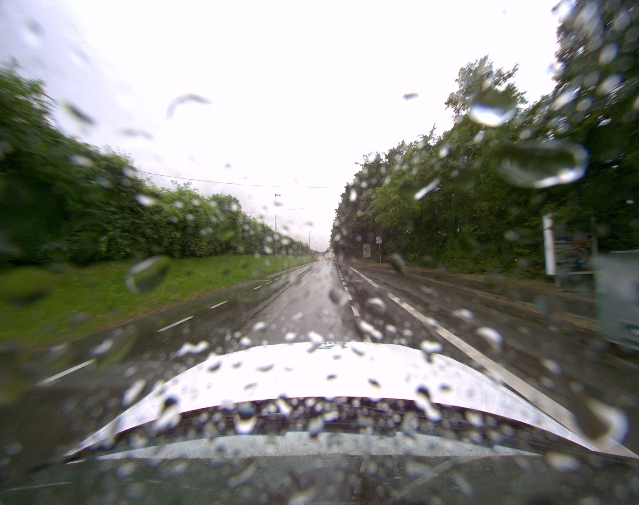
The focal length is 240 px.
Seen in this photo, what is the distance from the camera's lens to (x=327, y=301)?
747 cm

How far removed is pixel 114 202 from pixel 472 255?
15371mm

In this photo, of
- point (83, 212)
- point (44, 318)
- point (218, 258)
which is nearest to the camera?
point (44, 318)

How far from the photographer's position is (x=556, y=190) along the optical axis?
8.68 metres

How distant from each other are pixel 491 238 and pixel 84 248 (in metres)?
15.8

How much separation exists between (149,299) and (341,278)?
31.0ft

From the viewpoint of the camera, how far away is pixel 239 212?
57.0 feet

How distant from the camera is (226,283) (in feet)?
37.1

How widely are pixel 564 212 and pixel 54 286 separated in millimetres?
13439

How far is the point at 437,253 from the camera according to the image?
16.0 m

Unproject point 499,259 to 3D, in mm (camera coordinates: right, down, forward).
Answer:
(8042, 360, 10963)

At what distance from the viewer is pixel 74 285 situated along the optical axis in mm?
6183

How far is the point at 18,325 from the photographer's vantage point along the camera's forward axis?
14.3 ft

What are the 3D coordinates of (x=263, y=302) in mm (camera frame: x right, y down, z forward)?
(-1864, 1570, 7335)

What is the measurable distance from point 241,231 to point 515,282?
638 inches

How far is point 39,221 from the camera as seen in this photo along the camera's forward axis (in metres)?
5.70

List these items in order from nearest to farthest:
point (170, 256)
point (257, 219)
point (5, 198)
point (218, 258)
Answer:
point (5, 198)
point (170, 256)
point (218, 258)
point (257, 219)

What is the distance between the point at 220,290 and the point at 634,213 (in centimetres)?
1386

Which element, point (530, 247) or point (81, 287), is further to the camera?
point (530, 247)

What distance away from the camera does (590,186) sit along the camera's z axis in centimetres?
740

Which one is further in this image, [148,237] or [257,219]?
[257,219]

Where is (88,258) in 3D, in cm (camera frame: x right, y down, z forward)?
(-738, 22, 750)

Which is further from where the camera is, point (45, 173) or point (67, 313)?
point (45, 173)
